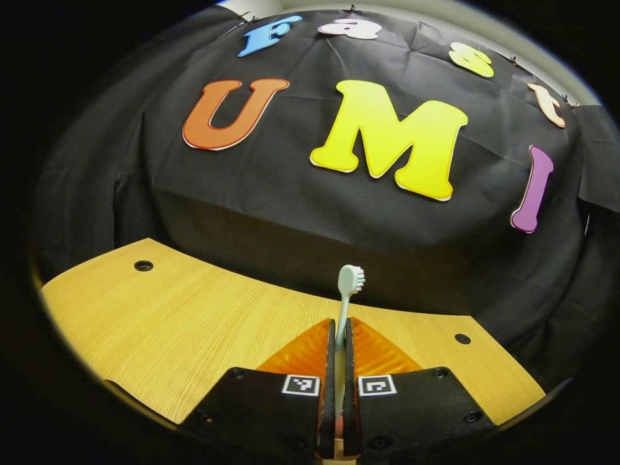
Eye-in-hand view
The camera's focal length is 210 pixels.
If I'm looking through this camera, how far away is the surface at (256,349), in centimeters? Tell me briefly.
The surface at (256,349) lies at roughly 25.9 centimeters from the camera.
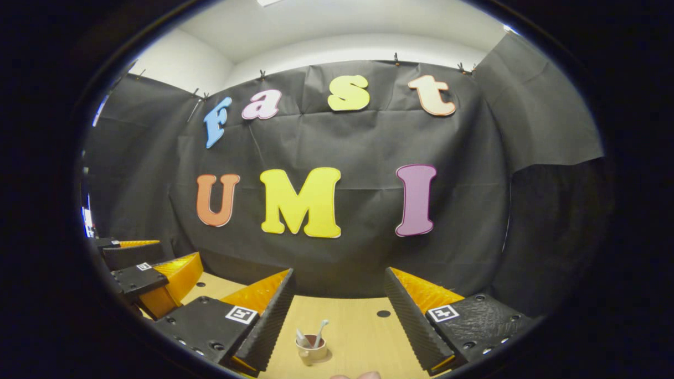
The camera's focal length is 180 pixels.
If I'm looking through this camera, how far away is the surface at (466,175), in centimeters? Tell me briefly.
The surface at (466,175) lies at roughly 61.2 centimeters from the camera.
